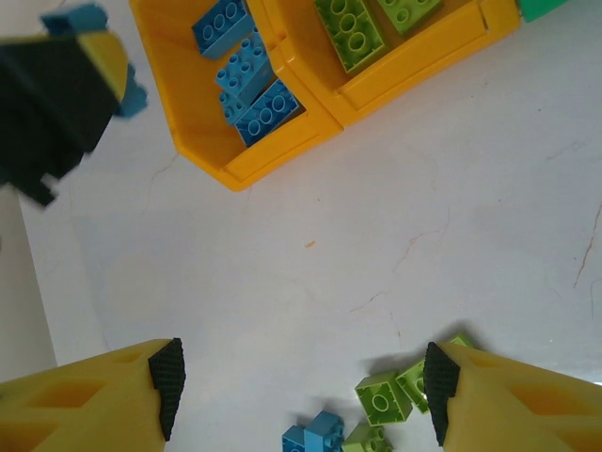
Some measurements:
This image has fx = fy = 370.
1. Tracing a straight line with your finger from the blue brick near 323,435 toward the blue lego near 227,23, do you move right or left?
left
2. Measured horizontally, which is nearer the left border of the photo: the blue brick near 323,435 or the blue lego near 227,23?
the blue lego
